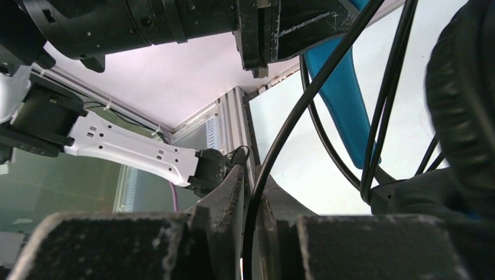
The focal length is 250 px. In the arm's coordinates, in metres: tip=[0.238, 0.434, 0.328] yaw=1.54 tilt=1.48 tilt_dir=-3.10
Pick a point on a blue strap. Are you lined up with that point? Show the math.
Blue strap: pixel (341, 93)
Where the gripper would land, going straight down: (377, 247)
Gap right in the picture ~ 0.054 m, after correcting for the viewing angle (in raw pixels, the point is left of the landing spot)
Gap up in the picture ~ 0.069 m
Picture right, in the arm's axes = (cos(yaw), sin(yaw)) = (cos(1.54), sin(1.54)) = (0.031, 1.000)
Picture up, in the arm's axes = (-sin(yaw), cos(yaw)) = (-1.000, 0.031)
Move = gap right * picture right + gap up * picture up = 0.054 * (0.031, 1.000) + 0.069 * (-1.000, 0.031) = (-0.067, 0.056) m
Goal = tip + move = (0.238, 0.434) + (-0.067, 0.056) = (0.171, 0.490) m
Distance to move = sqrt((-0.067)**2 + 0.056**2) = 0.087 m
Lined up (within 0.02 m)? 0.087 >= 0.02, so no
